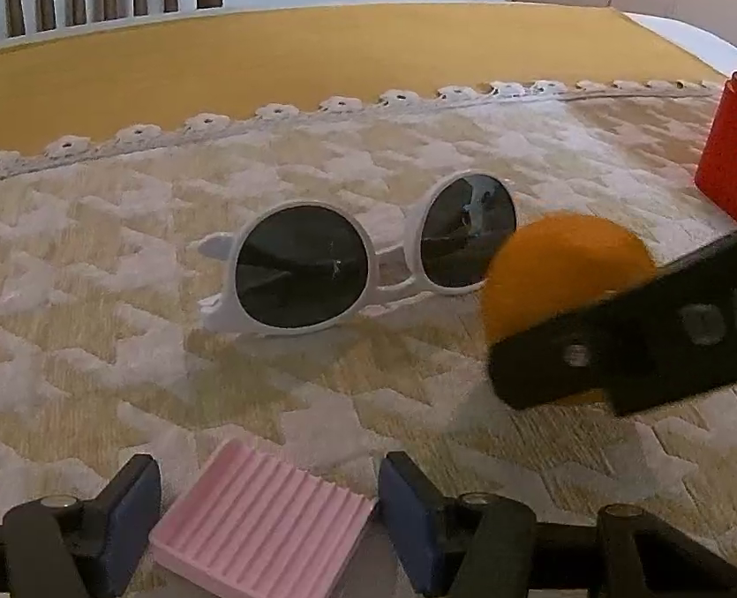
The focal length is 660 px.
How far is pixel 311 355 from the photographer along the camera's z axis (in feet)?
0.662

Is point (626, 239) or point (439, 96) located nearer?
point (626, 239)

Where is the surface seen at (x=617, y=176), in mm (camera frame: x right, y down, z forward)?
(126, -60, 311)

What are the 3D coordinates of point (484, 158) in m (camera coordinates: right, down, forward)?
(0.056, -0.066, 0.306)

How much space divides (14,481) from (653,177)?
31.3 centimetres

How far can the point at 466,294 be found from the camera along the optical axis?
0.756ft

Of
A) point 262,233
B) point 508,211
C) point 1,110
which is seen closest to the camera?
point 262,233

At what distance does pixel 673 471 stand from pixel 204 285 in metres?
0.165

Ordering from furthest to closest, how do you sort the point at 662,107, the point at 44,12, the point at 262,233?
the point at 44,12 → the point at 662,107 → the point at 262,233

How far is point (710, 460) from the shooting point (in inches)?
7.28

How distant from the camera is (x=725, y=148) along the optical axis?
294 millimetres

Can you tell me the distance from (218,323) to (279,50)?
24.6 centimetres

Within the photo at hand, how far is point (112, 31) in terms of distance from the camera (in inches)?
15.88

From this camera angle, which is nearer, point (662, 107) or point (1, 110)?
point (1, 110)

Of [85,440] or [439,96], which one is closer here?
[85,440]

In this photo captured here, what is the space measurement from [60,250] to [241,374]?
9.4 cm

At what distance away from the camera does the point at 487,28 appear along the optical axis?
458mm

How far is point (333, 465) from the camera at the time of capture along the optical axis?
0.173 metres

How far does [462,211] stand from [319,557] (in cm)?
12.5

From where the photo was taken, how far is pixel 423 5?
48.5 centimetres

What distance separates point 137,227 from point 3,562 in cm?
17.7

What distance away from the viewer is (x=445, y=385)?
198mm

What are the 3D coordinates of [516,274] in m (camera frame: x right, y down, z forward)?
(0.039, -0.006, 0.171)
